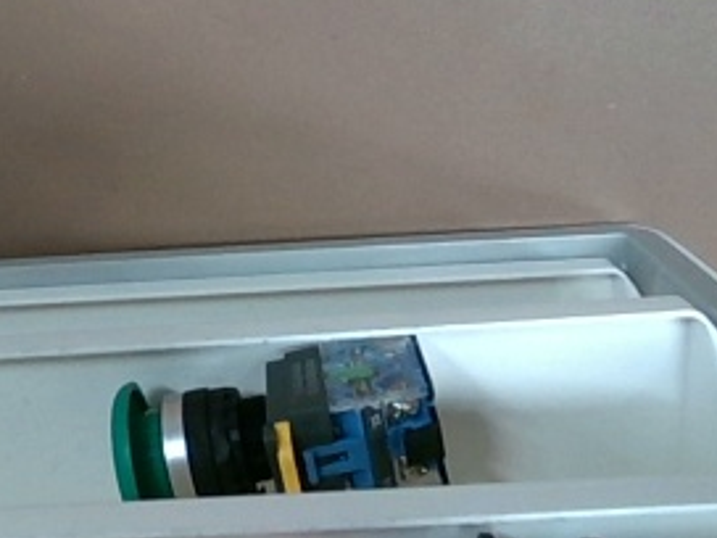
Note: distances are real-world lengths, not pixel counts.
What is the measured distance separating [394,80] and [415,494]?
0.16 m

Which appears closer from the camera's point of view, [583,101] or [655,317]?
[655,317]

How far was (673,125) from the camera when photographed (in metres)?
0.34

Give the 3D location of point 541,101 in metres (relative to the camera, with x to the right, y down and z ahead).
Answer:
(0.058, -0.054, 0.335)

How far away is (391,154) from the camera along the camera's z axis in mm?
338

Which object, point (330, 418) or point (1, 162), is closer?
point (330, 418)

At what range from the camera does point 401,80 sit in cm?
32.9

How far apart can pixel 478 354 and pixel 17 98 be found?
6.74 inches

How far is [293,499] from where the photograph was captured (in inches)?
8.18

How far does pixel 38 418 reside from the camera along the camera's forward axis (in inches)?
10.11

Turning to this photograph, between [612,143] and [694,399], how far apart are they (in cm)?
10.5

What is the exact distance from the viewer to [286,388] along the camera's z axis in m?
0.25

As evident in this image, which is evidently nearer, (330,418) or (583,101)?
(330,418)

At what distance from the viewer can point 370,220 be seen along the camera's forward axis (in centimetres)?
34.5

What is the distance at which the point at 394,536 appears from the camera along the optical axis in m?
0.20

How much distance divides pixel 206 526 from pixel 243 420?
0.05 m

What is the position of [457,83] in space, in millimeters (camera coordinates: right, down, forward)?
(31, -60, 331)

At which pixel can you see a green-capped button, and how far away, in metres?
(264,439), 0.236 metres
